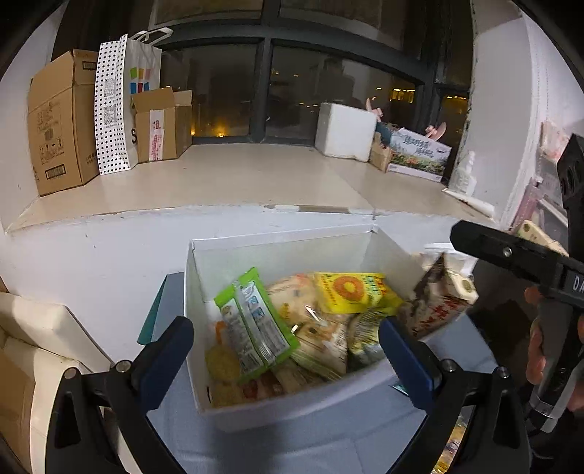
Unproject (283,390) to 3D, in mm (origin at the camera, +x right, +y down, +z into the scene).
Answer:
(-5, 144, 203)

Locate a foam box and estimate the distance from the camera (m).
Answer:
[347,131], 0.621 m

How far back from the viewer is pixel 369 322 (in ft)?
0.740

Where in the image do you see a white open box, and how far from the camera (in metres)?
[277, 252], 0.310 metres

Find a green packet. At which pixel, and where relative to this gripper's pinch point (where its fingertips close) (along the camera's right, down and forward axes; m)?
[256, 325], offset (-0.035, 0.046, 0.108)

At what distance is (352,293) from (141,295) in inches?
16.09

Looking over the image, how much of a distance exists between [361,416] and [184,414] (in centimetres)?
21.1

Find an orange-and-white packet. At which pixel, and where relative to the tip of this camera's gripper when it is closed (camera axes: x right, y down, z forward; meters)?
(438, 303), offset (0.156, 0.018, 0.060)

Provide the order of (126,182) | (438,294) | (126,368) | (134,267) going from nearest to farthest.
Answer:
(126,368) < (438,294) < (134,267) < (126,182)

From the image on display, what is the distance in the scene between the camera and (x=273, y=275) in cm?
33.1

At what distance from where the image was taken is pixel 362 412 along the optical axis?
21.4 cm

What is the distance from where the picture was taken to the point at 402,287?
29.8 cm

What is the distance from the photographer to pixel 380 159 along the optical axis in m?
0.623

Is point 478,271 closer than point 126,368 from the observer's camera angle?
No

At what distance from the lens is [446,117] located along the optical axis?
2.186ft

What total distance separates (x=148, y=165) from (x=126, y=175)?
80mm

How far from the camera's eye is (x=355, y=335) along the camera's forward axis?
227 millimetres

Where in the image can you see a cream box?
[40,328]

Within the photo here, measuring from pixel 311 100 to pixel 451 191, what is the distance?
0.600m

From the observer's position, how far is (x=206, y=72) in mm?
567

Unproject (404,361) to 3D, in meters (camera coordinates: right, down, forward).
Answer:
(0.050, 0.047, 0.078)

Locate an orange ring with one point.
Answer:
[350,292]

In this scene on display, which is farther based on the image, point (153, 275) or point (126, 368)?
point (153, 275)
